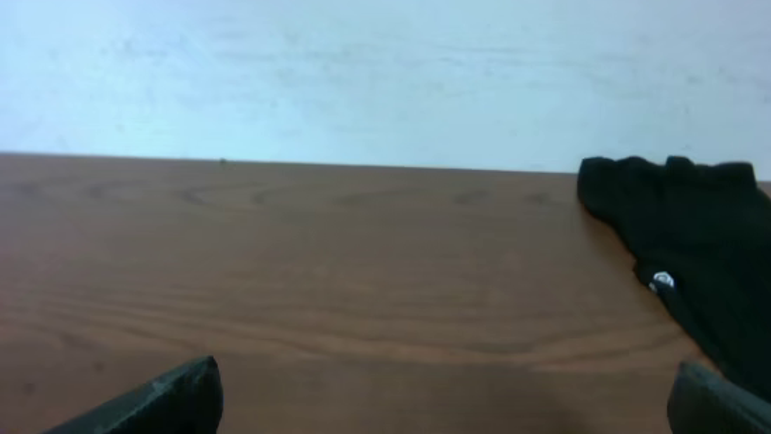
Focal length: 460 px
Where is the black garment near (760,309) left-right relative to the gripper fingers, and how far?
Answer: 24.5 centimetres to the right
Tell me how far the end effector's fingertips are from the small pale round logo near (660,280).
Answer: around 34.8 centimetres
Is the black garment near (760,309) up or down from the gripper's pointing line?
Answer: down
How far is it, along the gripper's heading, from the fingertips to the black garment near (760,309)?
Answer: around 22.6 centimetres
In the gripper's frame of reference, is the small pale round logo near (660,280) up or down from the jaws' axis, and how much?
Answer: 13.0 centimetres down
